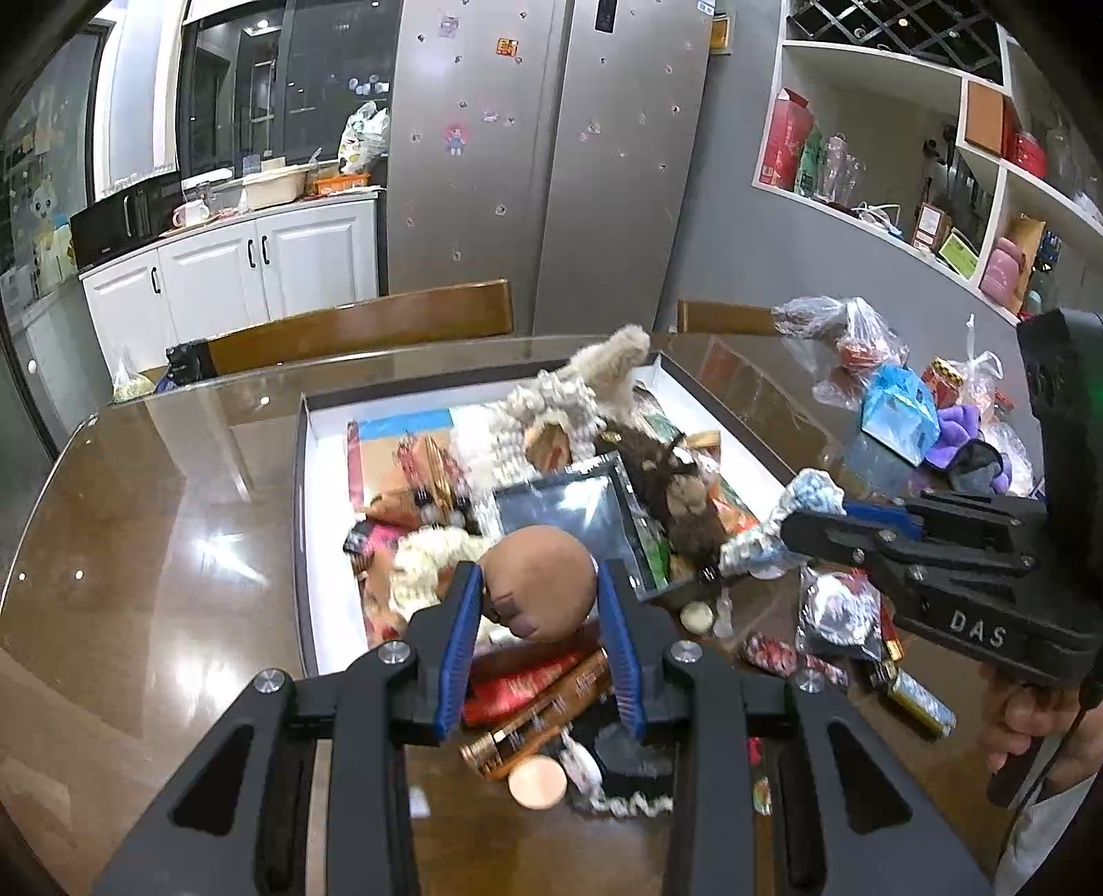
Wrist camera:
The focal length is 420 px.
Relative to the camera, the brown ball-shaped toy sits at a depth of 108 mm.
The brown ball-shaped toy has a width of 30 mm.
